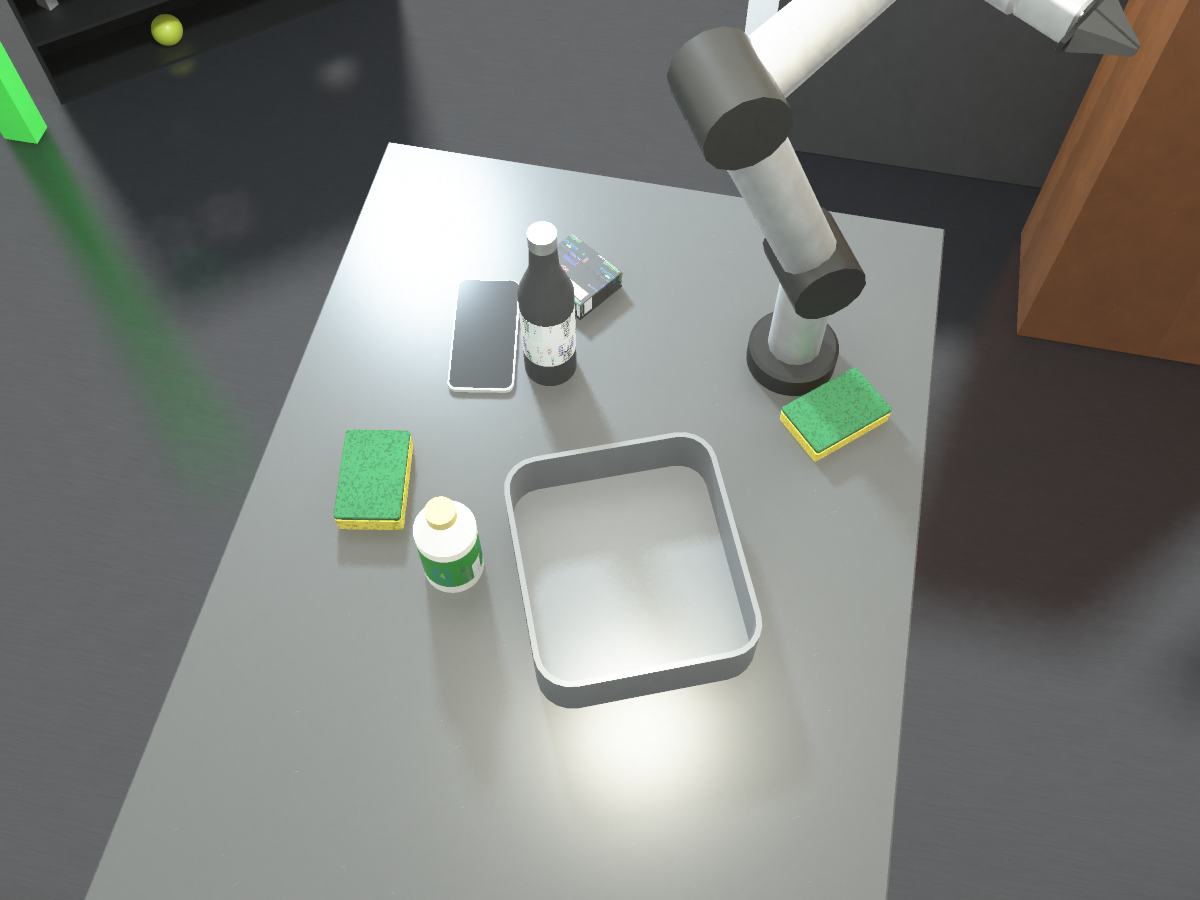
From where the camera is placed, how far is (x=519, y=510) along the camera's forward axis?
1.285 meters

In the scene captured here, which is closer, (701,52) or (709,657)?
(701,52)

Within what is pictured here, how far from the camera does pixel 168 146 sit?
8.696 feet

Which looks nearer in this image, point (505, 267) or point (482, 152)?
point (505, 267)

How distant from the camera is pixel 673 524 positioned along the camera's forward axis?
127.7cm

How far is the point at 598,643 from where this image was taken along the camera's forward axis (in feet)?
3.971

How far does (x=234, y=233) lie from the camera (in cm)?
252.7

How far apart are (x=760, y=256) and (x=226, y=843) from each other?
0.881m

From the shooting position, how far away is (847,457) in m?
1.321

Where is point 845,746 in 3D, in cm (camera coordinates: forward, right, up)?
(116.1, 23.8, -28.7)

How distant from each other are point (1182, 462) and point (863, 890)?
148.2 centimetres

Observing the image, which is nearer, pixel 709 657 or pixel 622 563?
pixel 709 657

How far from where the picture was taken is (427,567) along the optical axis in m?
1.204

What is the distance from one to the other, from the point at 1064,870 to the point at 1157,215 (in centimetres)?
109.4

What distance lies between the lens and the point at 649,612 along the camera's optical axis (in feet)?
4.025

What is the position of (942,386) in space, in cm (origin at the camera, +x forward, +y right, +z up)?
(233.3, 66.6, 12.3)

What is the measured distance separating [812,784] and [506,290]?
2.168 ft
